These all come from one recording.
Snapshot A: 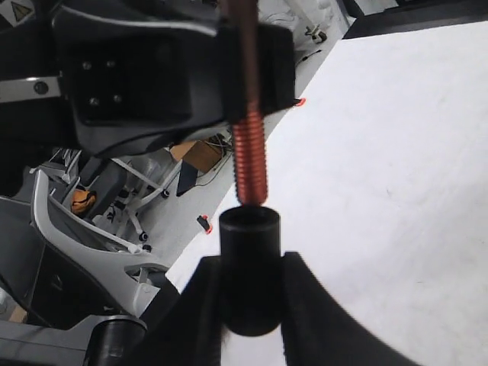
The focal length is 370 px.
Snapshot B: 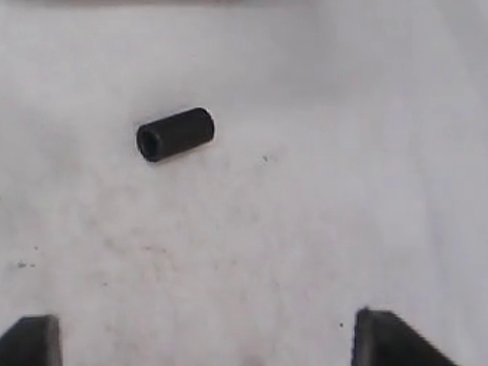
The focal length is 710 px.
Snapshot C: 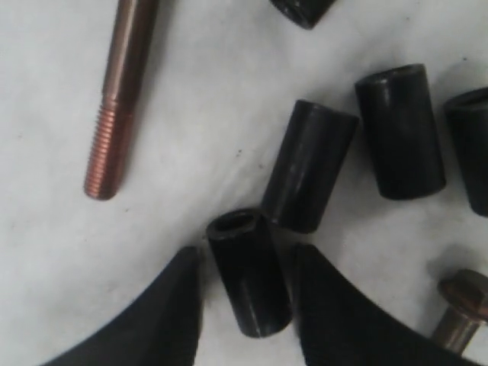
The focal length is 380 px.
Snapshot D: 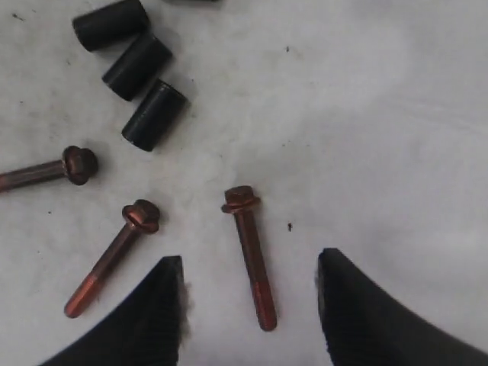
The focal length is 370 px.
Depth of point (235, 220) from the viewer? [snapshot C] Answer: 11.4 centimetres
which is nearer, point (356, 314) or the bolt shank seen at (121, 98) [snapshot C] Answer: point (356, 314)
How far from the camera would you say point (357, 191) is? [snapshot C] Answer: 11.7 centimetres
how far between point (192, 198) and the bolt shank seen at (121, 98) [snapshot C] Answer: 3.5 centimetres
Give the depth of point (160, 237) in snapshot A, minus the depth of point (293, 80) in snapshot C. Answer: 263.2 centimetres
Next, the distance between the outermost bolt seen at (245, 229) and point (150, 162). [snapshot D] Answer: 6.1 centimetres
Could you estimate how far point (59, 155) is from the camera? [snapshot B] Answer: 28.4 centimetres
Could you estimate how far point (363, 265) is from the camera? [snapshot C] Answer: 12.3 centimetres
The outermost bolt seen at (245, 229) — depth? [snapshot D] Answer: 18.7 centimetres
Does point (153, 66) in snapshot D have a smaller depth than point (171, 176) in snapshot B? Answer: yes
